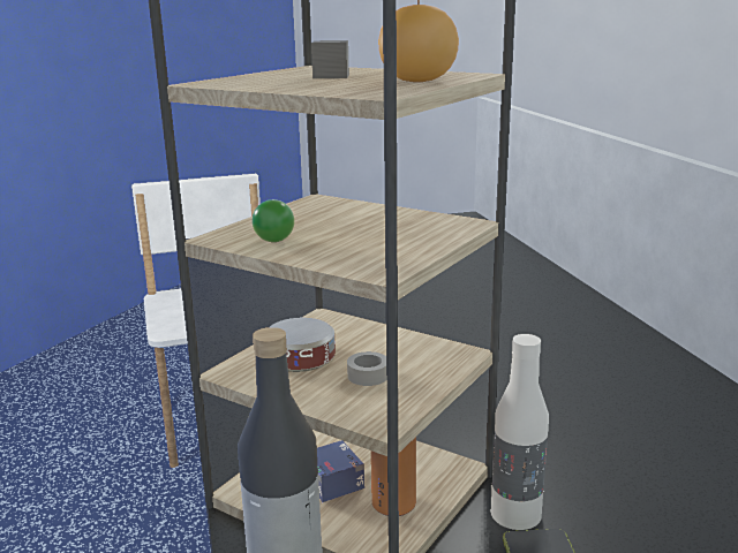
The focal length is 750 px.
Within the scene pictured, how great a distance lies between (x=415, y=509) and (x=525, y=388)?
0.203 m

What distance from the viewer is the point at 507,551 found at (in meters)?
0.835

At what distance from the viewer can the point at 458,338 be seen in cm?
136.6

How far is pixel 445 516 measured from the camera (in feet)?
2.883

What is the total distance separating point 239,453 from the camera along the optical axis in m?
0.709

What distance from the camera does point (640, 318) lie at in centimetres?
142.8

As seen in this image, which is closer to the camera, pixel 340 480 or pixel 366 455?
pixel 340 480

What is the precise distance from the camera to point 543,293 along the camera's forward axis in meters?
1.560

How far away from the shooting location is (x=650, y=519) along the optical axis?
0.891 metres

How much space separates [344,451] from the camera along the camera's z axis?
0.943 meters

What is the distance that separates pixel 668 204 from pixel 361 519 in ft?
2.618

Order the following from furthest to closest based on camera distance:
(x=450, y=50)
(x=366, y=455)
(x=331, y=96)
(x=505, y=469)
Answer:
(x=366, y=455)
(x=505, y=469)
(x=450, y=50)
(x=331, y=96)

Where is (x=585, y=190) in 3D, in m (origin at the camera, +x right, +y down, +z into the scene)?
(0.452, -0.179, 1.569)

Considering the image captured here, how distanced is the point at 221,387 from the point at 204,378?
0.098 ft

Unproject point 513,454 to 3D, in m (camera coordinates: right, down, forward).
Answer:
(0.163, 0.200, 0.844)

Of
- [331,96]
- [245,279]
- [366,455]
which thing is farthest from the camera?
[245,279]

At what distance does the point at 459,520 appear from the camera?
35.26 inches

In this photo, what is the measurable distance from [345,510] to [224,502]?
0.149m

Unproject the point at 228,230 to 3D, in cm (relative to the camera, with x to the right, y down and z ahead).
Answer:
(-15.7, -5.1, 84.3)

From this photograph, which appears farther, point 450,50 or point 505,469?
point 505,469

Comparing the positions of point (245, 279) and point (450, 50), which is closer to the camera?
point (450, 50)

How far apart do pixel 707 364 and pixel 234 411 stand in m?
0.779

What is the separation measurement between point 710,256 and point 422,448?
23.20 inches
